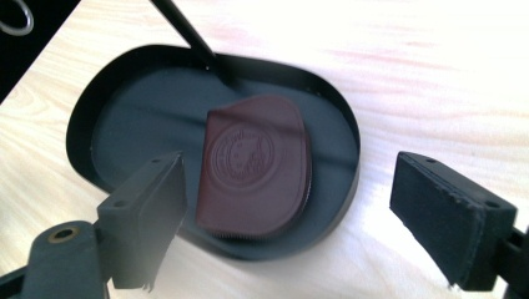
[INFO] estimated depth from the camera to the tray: 306 mm
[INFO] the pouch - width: 82 mm
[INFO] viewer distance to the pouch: 193 mm
